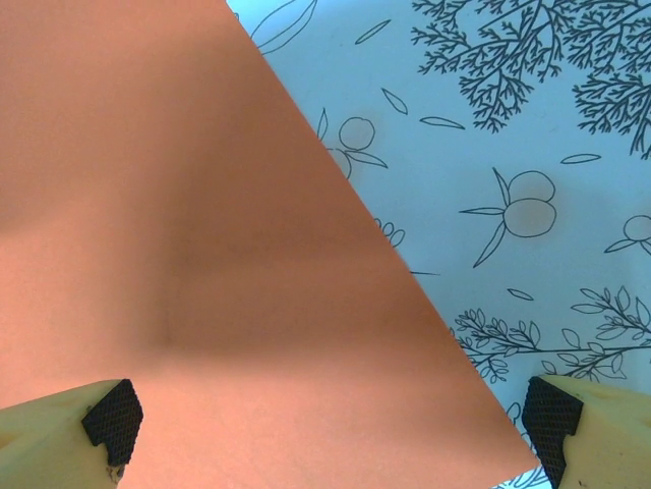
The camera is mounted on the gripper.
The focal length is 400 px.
So is the sheet @ (495,116) left of the fingers, or right of them? Answer in a sentence. In the photo, the sheet @ (495,116) is found to the right of the gripper.
Figure out the three-component gripper-frame offset to the paper @ (193,254). Answer in a sentence. In the tool frame, the paper @ (193,254) is offset from the fingertips by 3.7 centimeters left, 2.4 centimeters up and 2.6 centimeters forward.
If the hand keeps moving straight where it points, how far until the fingertips are level with the sheet @ (495,116)? Answer in a sentence. The forward offset of the sheet @ (495,116) from the gripper's fingertips along the gripper's pointing direction is 2.3 centimeters.
How far above or below the gripper's pointing line does the sheet @ (495,116) sit in the in-hand camera? Answer in a sentence. The vertical component of the sheet @ (495,116)'s offset from the gripper axis, in the wrist image, is 6.0 centimeters up.
